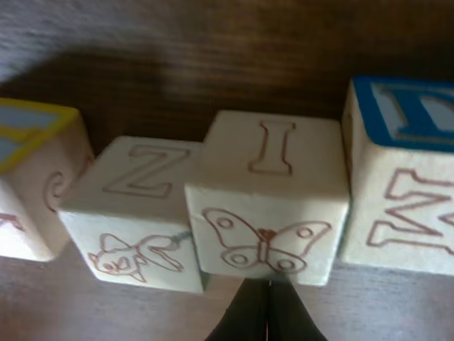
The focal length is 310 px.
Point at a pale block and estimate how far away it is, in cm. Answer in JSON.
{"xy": [267, 190], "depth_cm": 5.6}
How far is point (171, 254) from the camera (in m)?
0.07
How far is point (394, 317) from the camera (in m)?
0.13
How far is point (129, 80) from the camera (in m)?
0.08
